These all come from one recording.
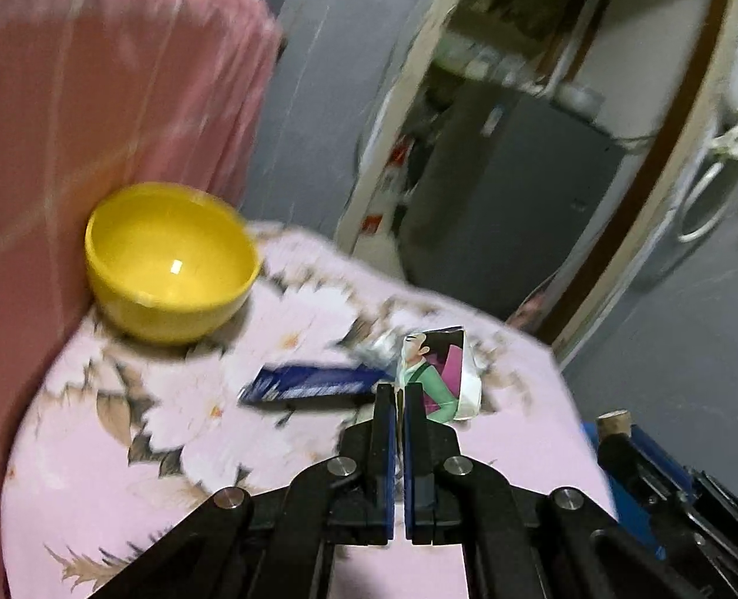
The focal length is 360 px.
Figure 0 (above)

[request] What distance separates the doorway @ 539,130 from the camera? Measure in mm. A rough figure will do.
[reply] Approx. 919 millimeters.
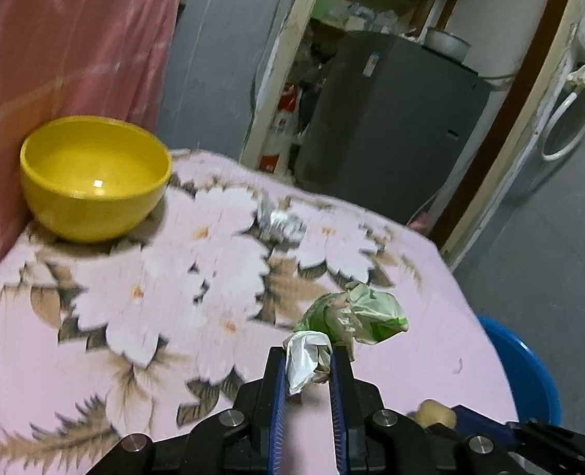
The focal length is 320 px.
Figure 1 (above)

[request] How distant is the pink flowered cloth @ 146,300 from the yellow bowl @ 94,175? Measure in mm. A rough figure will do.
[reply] Approx. 161 millimeters.
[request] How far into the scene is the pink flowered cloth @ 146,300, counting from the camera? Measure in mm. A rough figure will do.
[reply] Approx. 205 millimeters.
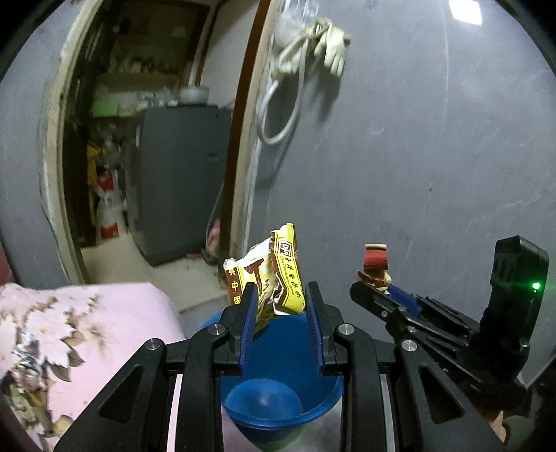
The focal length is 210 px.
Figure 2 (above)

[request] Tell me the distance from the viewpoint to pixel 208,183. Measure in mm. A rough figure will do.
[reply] Approx. 1098 millimeters.
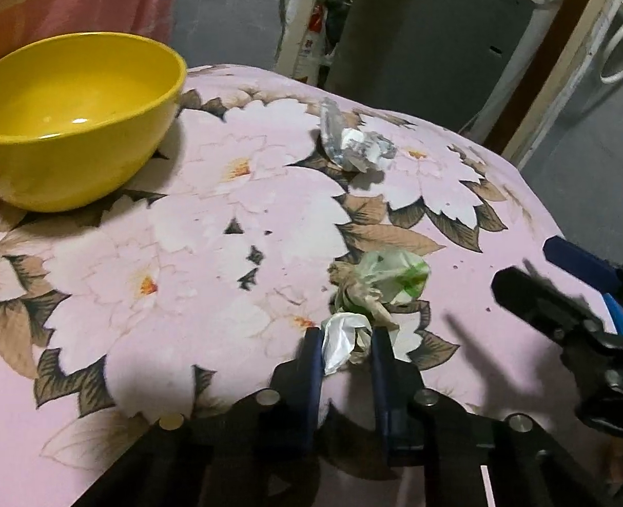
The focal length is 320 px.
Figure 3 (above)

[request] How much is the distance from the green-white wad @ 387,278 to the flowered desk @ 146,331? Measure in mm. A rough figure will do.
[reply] Approx. 98 millimeters.
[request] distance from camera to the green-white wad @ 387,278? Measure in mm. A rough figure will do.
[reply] Approx. 123 millimeters.
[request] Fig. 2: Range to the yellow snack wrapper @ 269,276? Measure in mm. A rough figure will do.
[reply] Approx. 134 millimeters.
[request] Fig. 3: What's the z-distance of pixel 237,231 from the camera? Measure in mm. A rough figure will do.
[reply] Approx. 156 millimeters.
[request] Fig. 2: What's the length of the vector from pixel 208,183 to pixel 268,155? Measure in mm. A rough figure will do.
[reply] Approx. 442 millimeters.
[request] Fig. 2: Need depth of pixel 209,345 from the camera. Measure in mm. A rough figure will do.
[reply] Approx. 69 millimeters.
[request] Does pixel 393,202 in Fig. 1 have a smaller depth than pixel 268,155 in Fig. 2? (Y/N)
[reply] N.
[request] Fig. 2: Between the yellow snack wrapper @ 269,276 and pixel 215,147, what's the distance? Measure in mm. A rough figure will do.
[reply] Approx. 1090 millimeters.
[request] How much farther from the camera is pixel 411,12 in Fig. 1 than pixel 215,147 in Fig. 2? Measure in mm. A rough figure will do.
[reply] 471 millimeters.
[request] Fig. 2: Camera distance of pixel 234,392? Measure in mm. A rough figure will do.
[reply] Approx. 442 millimeters.
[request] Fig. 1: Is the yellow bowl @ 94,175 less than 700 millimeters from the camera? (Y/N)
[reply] Y.
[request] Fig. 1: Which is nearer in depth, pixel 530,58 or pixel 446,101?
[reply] Pixel 530,58.
